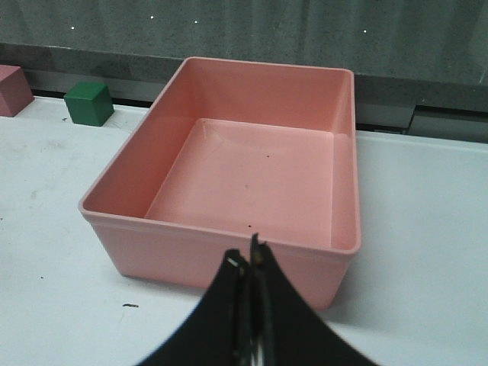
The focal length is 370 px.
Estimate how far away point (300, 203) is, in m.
0.463
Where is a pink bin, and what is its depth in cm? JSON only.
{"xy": [241, 150], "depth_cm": 54.0}
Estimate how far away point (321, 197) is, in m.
0.471
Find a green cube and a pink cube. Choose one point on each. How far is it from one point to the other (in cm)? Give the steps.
Green cube: pixel (88, 101), depth ~ 56.6 cm
Pink cube: pixel (16, 94), depth ~ 61.5 cm
Gap across the image ~ 13.8 cm
Depth gap = 61.5 - 56.6 = 4.9 cm
Total distance = sqrt(gap across the image**2 + depth gap**2) = sqrt(13.8**2 + 4.9**2) = 14.6 cm
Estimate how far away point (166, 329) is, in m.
0.350
